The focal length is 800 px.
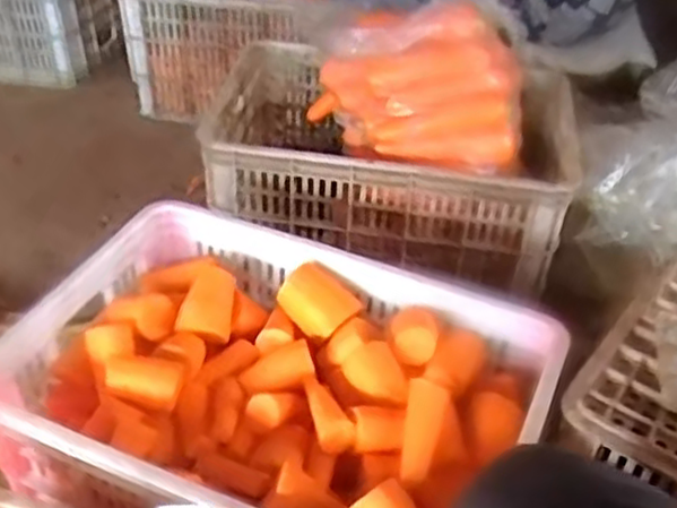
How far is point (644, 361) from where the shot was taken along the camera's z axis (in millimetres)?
794

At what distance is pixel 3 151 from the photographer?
159.2 centimetres

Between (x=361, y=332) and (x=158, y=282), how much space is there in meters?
0.27

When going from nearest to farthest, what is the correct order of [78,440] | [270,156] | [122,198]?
[78,440]
[270,156]
[122,198]

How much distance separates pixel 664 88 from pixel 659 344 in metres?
0.76

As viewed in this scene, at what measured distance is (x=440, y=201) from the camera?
1102 mm

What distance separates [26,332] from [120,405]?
0.14 m

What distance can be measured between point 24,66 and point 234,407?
1.39 metres

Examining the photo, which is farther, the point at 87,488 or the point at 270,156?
the point at 270,156

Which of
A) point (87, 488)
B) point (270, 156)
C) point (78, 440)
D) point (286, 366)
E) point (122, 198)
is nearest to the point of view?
point (78, 440)

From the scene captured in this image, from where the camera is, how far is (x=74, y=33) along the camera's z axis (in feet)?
6.05

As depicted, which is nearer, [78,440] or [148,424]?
[78,440]

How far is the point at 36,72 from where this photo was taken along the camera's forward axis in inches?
74.42

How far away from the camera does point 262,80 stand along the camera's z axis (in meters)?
1.45

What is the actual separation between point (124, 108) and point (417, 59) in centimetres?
91.9

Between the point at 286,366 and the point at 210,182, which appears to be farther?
the point at 210,182

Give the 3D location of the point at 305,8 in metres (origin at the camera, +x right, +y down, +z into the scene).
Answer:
(-0.061, -0.452, 1.520)

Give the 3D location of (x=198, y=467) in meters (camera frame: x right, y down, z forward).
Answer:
(-0.130, 0.198, 0.730)

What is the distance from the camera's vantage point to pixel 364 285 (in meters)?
0.93

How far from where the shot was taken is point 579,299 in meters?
1.41

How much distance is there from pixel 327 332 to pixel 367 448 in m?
0.18

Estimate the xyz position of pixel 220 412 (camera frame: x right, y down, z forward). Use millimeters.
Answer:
(-117, 158, 787)

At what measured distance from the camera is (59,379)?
864mm
